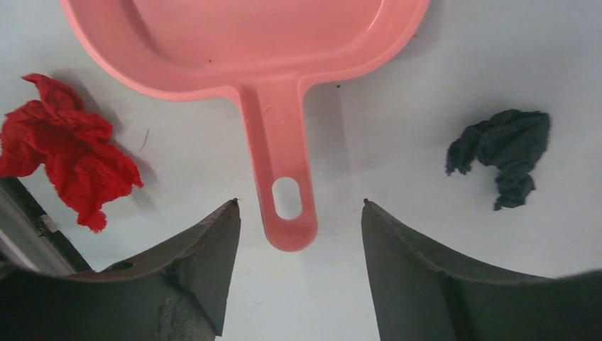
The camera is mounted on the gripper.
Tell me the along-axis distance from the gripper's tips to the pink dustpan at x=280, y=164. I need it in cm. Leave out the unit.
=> 1.2
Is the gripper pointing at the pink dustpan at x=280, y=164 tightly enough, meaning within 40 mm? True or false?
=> true
